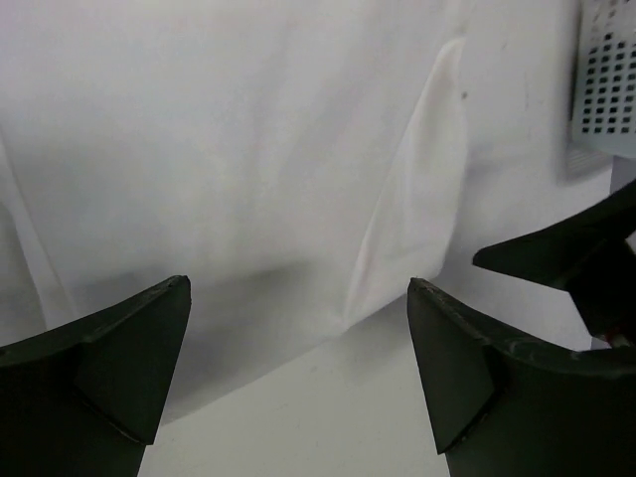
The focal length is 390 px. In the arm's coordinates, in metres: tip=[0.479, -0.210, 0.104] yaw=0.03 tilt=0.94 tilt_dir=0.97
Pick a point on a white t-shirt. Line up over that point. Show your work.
White t-shirt: pixel (265, 151)
Spot straight below the gripper: (206, 251)
Gap right in the image ~ 0.038 m
Gap up in the image ~ 0.054 m
Image right, in the arm's axes = (cos(yaw), sin(yaw)) = (cos(0.03), sin(0.03)) = (1.000, 0.030)
Image up, in the arm's axes = (-sin(yaw), cos(yaw)) = (-0.030, 1.000)
Move = gap right * image right + gap up * image up = 0.038 * (1.000, 0.030) + 0.054 * (-0.030, 1.000) = (0.036, 0.055) m
Target = tip + move = (0.479, -0.210) + (0.036, 0.055) = (0.515, -0.155) m
Distance to move = sqrt(0.036**2 + 0.055**2) = 0.066 m
Lined up before moving (within 0.02 m)? 0.066 >= 0.02, so no
